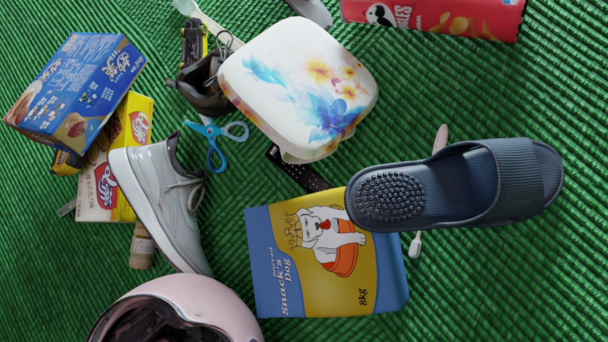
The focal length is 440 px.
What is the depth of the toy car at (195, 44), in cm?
75.3
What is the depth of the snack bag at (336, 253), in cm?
57.3
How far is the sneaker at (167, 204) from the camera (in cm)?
69.6
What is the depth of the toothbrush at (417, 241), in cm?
57.0
